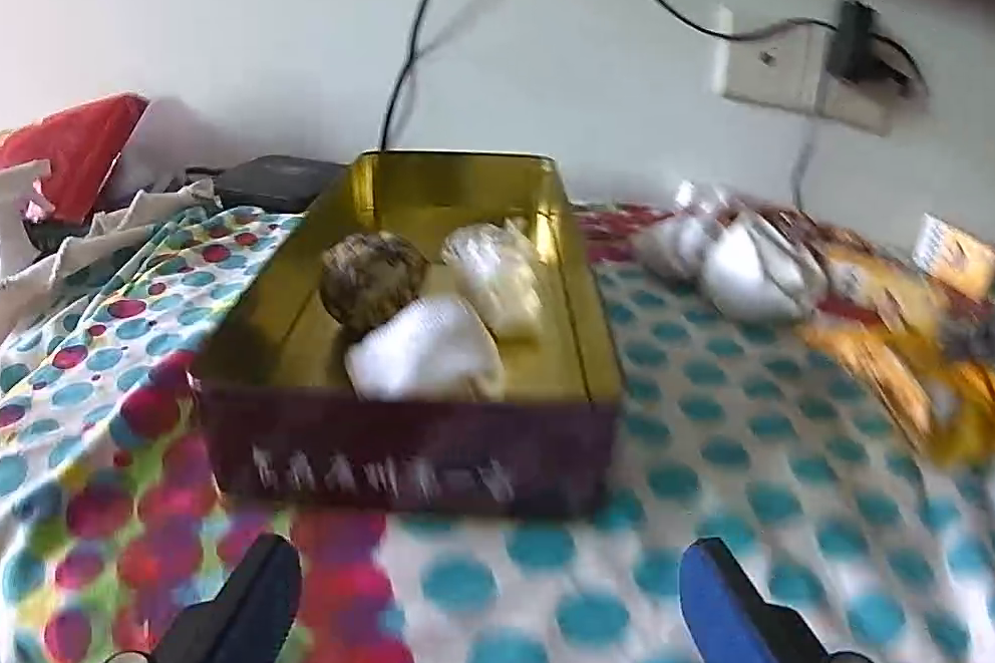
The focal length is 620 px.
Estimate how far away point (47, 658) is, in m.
0.156
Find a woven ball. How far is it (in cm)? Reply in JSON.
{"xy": [374, 278], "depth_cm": 29.1}
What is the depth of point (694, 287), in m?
0.406
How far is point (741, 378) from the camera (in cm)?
31.1
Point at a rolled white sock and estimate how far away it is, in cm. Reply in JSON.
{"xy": [424, 348], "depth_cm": 23.3}
